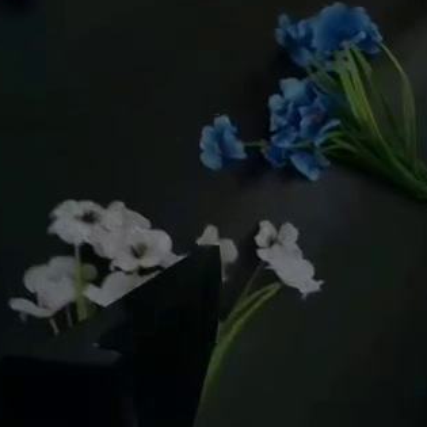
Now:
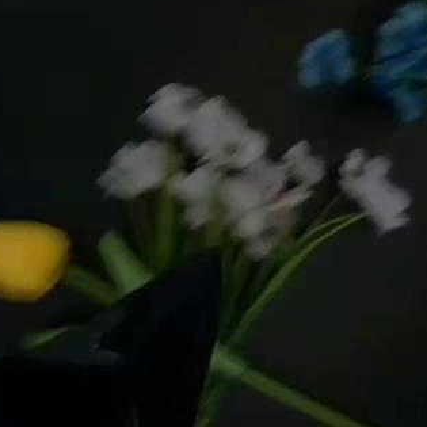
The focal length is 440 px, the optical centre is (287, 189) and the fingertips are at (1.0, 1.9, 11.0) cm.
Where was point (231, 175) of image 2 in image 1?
[144, 274]
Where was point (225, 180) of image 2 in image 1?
[139, 280]
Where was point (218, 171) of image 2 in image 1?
[131, 273]
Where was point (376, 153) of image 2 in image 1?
[283, 222]
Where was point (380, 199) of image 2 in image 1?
[294, 266]
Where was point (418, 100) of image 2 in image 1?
[315, 162]
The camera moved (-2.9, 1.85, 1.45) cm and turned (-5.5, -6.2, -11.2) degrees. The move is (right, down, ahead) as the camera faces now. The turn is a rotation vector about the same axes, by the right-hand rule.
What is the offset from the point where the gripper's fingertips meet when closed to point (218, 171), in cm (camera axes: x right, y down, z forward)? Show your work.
Match in image 1: (131, 273)
Lens distortion: small
With the camera's turn undone = (131, 273) rotated by (5.5, 6.2, 11.2) degrees = (175, 202)
Shift in x = 175 - 218 = -43 px
Pixels from centre = 175 - 287 = -112 px
Depth = (focal length * move right - pixels from centre * move ahead) / shift = (440 * (-2.9) - (-112) * 1.45) / (-43) = (-1276 - (-162.4)) / (-43) = -1113.6 / (-43) = 25.9 cm
Right of the camera = (x - centre x) * depth / focal length = (218 - 287) * 25.9 / 440 = -4.1 cm
Down from the camera = (y - centre y) * depth / focal length = (171 - 189) * 25.9 / 440 = -1.1 cm
From the fingertips = (right, down, depth) - fingertips = (-4.1, -1.1, 25.9) - (1.0, 1.9, 11.0) = (-5.1, -3.0, 14.9) cm
If I closed now, would that point be between the fingertips? no
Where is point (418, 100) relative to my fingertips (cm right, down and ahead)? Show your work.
Match in image 1: (315, 162)
Lens distortion: small
With the camera's turn undone = (315, 162) rotated by (5.5, 6.2, 11.2) degrees = (373, 130)
Shift in x = 373 - 418 = -45 px
Pixels from centre = 373 - 287 = 86 px
Depth = (focal length * move right - pixels from centre * move ahead) / shift = (440 * (-2.9) - 86 * 1.45) / (-45) = (-1276 - 124.7) / (-45) = -1400.7 / (-45) = 31.1 cm
Right of the camera = (x - centre x) * depth / focal length = (418 - 287) * 31.1 / 440 = 9.3 cm
Down from the camera = (y - centre y) * depth / focal length = (100 - 189) * 31.1 / 440 = -6.3 cm
From the fingertips = (right, down, depth) - fingertips = (9.3, -6.3, 31.1) - (1.0, 1.9, 11.0) = (8.3, -8.2, 20.1) cm
If I closed now, would that point be between the fingertips? no
